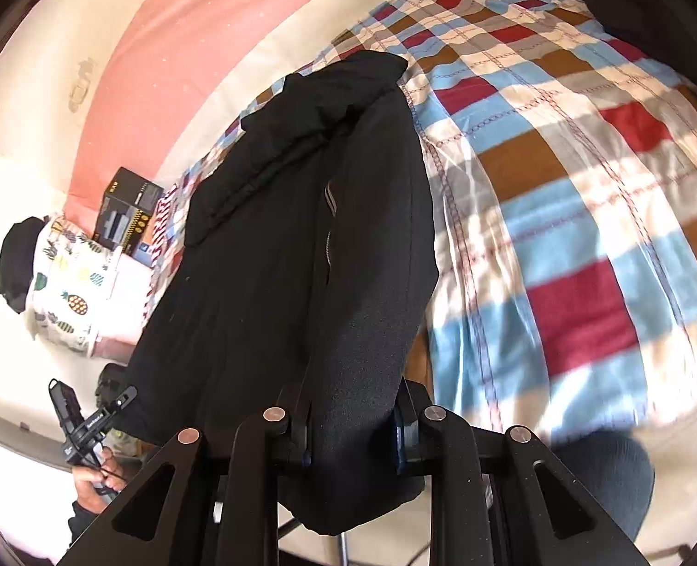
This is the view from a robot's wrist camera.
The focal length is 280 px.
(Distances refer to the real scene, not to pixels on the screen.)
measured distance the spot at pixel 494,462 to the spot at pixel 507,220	191mm.
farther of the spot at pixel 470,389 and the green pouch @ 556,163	Not in view.
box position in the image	126,209
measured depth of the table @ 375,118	Not in the image.
